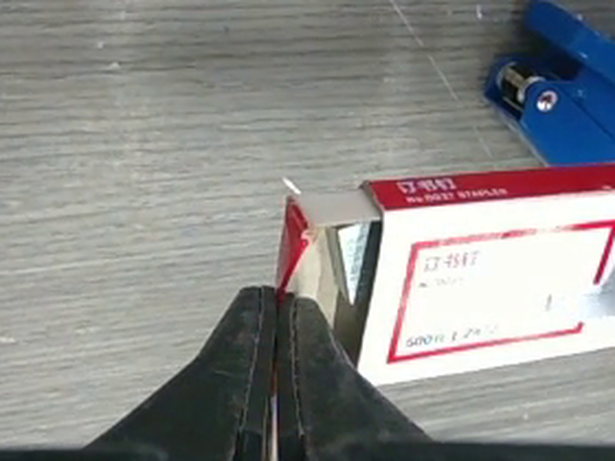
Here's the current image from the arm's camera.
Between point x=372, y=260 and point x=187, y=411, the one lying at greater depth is point x=372, y=260.
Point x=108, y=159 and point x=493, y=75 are 11 centimetres apart.
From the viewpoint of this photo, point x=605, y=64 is 23 centimetres away.
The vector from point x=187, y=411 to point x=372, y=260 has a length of 6 centimetres.
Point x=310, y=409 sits 9 centimetres from the camera.
